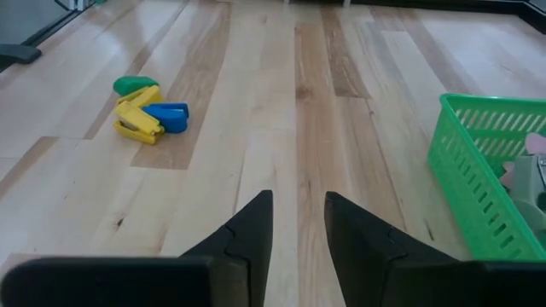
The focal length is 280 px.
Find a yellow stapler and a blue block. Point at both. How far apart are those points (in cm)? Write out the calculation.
Yellow stapler: at (137, 126), depth: about 23.0 cm
Blue block: at (171, 113), depth: about 24.1 cm
Gap across the image: about 2.7 cm
Depth gap = 24.1 - 23.0 = 1.1 cm
Total distance = sqrt(gap across the image^2 + depth gap^2) = sqrt(2.7^2 + 1.1^2) = 2.9 cm
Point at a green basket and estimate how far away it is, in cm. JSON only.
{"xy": [484, 126], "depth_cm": 22.2}
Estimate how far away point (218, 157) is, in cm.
23.3
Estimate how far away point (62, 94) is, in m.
0.279
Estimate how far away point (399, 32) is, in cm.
42.3
